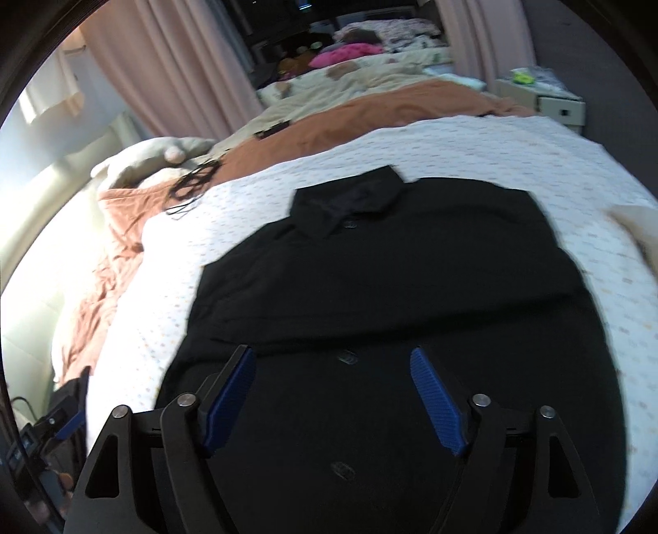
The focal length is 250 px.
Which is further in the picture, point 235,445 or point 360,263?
point 360,263

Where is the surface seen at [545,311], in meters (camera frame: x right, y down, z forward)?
(0.198, 0.027, 0.174)

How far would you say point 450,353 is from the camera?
0.195 meters

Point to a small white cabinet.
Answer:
[551, 103]

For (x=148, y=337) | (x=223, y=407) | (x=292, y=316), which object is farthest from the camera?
(x=148, y=337)

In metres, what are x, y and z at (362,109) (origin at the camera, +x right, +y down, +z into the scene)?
(0.077, -0.443, 0.535)

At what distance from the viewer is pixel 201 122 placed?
1.134m

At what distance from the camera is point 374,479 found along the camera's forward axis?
0.148 metres

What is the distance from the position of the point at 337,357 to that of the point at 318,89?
118.2 cm

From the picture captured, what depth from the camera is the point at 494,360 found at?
17.4 cm

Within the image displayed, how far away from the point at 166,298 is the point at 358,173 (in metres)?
0.462

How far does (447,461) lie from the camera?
13.9 cm

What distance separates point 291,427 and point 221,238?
426mm

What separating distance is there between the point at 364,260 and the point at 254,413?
0.209 m

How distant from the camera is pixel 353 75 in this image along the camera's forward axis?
851 mm

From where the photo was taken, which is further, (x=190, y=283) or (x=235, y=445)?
(x=190, y=283)

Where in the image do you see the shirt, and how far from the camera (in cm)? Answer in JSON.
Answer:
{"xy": [391, 288], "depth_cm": 26.0}

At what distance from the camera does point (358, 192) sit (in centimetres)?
39.0

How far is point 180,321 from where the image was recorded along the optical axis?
37.8cm
